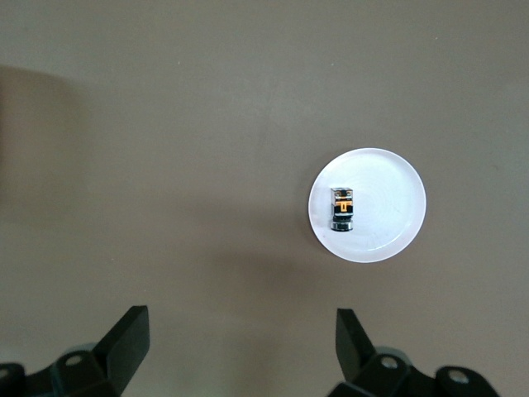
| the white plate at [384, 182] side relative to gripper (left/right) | Right. |
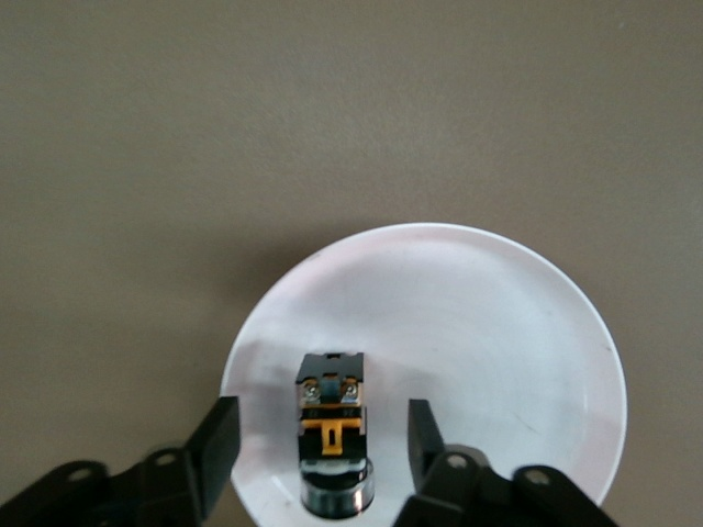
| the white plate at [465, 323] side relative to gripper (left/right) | Right. |
